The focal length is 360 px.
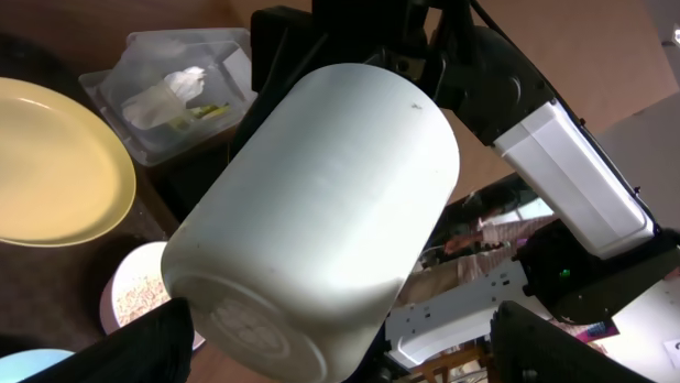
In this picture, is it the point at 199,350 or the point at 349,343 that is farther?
the point at 199,350

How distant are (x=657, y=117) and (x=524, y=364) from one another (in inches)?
136.09

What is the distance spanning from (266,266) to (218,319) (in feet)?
0.092

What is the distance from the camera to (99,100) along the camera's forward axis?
1.497ft

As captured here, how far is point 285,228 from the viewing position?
0.089 m

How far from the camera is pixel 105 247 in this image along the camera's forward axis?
0.384 m

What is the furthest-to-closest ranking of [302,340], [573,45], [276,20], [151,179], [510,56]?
[573,45] → [151,179] → [510,56] → [276,20] → [302,340]

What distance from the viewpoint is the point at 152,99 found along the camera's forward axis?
1.679ft

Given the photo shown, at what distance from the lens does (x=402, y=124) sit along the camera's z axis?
109 millimetres

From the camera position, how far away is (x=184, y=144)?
0.544 metres

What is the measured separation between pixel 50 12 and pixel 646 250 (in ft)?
2.343

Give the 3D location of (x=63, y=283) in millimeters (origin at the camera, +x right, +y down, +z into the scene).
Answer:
(-261, 87, 337)

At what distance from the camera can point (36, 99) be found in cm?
38.6

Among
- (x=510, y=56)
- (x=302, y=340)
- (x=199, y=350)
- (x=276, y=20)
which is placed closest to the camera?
(x=302, y=340)

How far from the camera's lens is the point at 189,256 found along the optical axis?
0.294 feet

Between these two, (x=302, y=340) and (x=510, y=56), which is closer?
(x=302, y=340)

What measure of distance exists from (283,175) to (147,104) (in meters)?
0.486

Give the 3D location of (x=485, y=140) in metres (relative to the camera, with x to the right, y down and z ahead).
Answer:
(0.103, -0.036, 0.251)

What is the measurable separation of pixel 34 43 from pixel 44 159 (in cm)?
15.6

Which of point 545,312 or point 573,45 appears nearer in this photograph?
point 545,312

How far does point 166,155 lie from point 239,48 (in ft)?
1.000

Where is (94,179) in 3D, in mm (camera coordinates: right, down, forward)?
(-278, -13, 404)

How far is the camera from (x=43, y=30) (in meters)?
0.441
